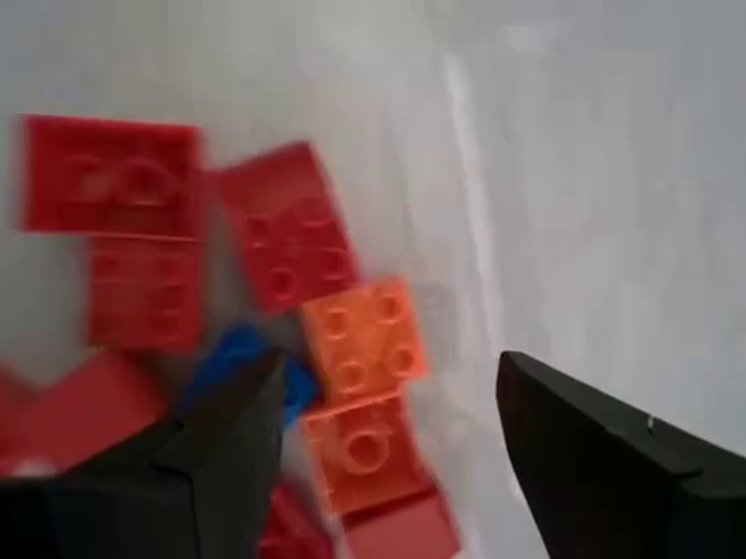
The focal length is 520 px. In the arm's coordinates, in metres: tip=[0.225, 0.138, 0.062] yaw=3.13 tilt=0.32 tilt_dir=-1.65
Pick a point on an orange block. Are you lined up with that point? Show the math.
Orange block: at (358, 321)
Spot straight below the gripper: (376, 343)
Gap right in the image ≈ -0.006 m
Gap up in the image ≈ 0.007 m
Image right, in the arm's axes = (cos(yaw), sin(yaw)) = (cos(3.13), sin(3.13)) = (-1.000, 0.012)
Image up, in the arm's axes = (-sin(yaw), cos(yaw)) = (-0.012, -1.000)
Move = gap right · image right + gap up · image up = -0.006 · (-1.000, 0.012) + 0.007 · (-0.012, -1.000) = (0.006, -0.007) m
Target = tip + move = (0.225, 0.138) + (0.006, -0.007) = (0.231, 0.131) m
Length of the move = √(0.006² + (-0.007)²) = 0.009 m
Lined up (within 0.02 m)? 0.009 < 0.02, so yes
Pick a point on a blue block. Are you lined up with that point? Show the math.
Blue block: at (242, 345)
Spot straight below the gripper: (376, 343)
Gap right in the image ≈ -0.040 m
Gap up in the image ≈ -0.001 m
Image right, in the arm's axes = (cos(yaw), sin(yaw)) = (cos(3.13), sin(3.13)) = (-1.000, 0.012)
Image up, in the arm's axes = (-sin(yaw), cos(yaw)) = (-0.012, -1.000)
Move = gap right · image right + gap up · image up = -0.040 · (-1.000, 0.012) + (-0.001) · (-0.012, -1.000) = (0.040, 0.001) m
Target = tip + move = (0.225, 0.138) + (0.040, 0.001) = (0.265, 0.139) m
Length of the move = √(0.040² + 0.001²) = 0.040 m
Lined up (within 0.02 m)? 0.040 ≥ 0.02, so no
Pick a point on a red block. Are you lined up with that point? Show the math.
Red block: at (291, 241)
Spot straight below the gripper: (376, 343)
Gap right in the image ≈ -0.025 m
Gap up in the image ≈ 0.030 m
Image right, in the arm's axes = (cos(yaw), sin(yaw)) = (cos(3.13), sin(3.13)) = (-1.000, 0.012)
Image up, in the arm's axes = (-sin(yaw), cos(yaw)) = (-0.012, -1.000)
Move = gap right · image right + gap up · image up = -0.025 · (-1.000, 0.012) + 0.030 · (-0.012, -1.000) = (0.025, -0.030) m
Target = tip + move = (0.225, 0.138) + (0.025, -0.030) = (0.250, 0.108) m
Length of the move = √(0.025² + (-0.030)²) = 0.039 m
Lined up (within 0.02 m)? 0.039 ≥ 0.02, so no
